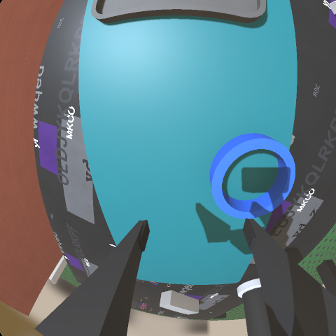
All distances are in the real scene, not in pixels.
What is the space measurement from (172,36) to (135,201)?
0.657 ft

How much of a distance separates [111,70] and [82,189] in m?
0.170

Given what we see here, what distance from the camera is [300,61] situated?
0.099 meters

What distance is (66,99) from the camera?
164 mm

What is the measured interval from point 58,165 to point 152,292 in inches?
15.73

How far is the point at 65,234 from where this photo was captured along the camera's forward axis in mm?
291

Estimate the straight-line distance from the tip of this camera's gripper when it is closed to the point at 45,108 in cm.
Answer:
25.0

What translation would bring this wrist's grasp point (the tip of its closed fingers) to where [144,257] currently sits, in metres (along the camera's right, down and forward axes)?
(-0.067, 0.126, 0.161)

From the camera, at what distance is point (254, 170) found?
0.528 ft

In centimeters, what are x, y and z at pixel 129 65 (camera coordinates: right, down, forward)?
(-4.4, -10.6, 13.7)

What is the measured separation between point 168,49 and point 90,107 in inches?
4.27

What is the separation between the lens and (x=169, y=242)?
229mm

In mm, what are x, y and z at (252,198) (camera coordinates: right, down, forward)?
(106, 39, 176)

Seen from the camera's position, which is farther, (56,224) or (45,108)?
(56,224)

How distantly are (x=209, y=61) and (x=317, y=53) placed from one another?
0.142 m

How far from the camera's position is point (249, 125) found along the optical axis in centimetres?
14.3

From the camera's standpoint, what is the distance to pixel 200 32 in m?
0.112

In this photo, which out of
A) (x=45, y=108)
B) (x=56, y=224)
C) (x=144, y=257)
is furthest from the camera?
(x=56, y=224)

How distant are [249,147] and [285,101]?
0.074 meters

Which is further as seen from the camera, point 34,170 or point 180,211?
point 34,170

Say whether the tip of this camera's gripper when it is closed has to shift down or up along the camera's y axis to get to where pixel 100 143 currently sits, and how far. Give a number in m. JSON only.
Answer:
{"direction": "up", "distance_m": 0.068}

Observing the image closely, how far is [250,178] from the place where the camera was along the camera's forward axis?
0.544 ft

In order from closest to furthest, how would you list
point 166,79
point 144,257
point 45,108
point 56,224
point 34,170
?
point 166,79 < point 45,108 < point 144,257 < point 56,224 < point 34,170

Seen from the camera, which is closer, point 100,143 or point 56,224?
point 100,143

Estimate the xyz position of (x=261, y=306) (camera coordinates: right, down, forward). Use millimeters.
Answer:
(187, 305, 200)

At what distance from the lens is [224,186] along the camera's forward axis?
6.90 inches
